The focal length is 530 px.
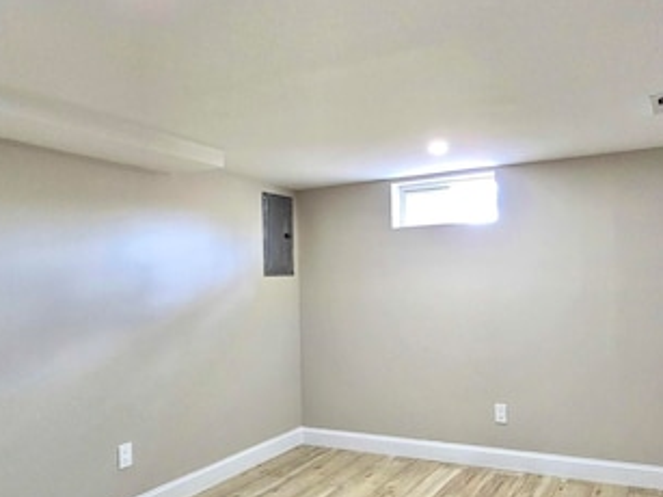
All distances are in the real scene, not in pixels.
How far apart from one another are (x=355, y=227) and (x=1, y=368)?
2433mm

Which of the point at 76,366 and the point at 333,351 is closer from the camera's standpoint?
the point at 76,366

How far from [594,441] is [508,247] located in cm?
139

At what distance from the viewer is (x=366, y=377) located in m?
4.07

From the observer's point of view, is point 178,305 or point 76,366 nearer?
point 76,366

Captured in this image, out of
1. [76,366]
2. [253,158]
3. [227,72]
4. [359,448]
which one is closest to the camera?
[227,72]

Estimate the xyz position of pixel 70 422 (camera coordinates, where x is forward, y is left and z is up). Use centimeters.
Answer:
(281, 129, -89)

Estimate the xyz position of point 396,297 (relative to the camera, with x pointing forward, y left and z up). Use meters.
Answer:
(3.97, -0.52, -0.38)

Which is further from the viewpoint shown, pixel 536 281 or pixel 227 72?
pixel 536 281

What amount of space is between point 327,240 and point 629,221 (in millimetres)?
2258

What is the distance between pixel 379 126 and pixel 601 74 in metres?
1.08

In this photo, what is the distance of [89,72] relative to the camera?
6.82 feet

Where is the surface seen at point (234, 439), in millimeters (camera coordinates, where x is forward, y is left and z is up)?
(3717, 647, -1340)

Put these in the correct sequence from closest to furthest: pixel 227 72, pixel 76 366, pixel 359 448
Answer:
pixel 227 72, pixel 76 366, pixel 359 448

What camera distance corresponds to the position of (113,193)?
123 inches

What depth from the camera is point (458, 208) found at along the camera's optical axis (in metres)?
3.81

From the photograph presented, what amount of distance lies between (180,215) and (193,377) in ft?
3.40

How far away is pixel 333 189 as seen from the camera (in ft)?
14.1

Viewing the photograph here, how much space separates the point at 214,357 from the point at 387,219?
1.60 metres

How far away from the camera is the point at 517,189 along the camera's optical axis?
11.5ft

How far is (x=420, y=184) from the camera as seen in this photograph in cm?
397

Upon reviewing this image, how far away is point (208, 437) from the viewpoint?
11.6 ft

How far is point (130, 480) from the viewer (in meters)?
3.06
